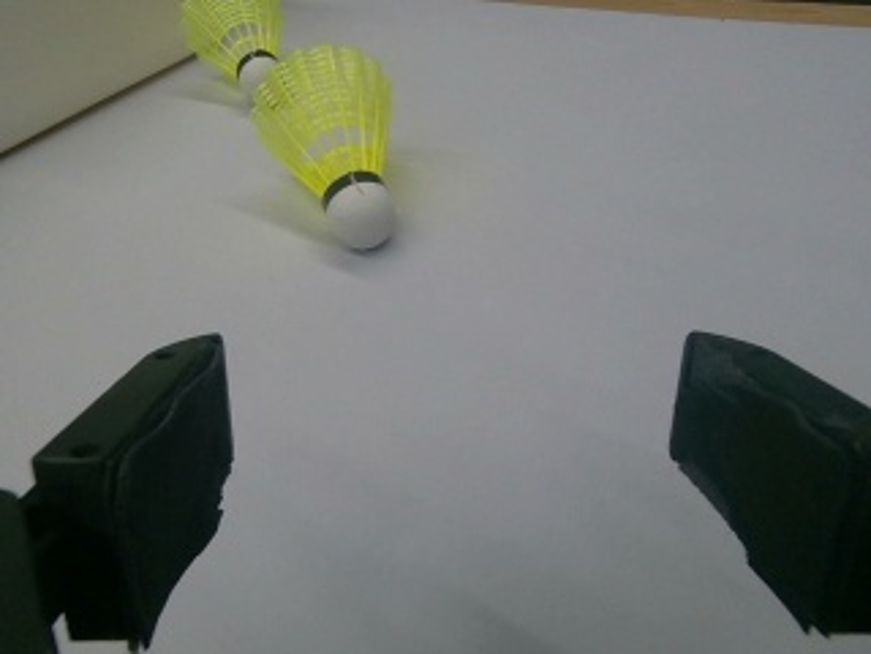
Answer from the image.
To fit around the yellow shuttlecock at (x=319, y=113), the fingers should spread 49 mm.
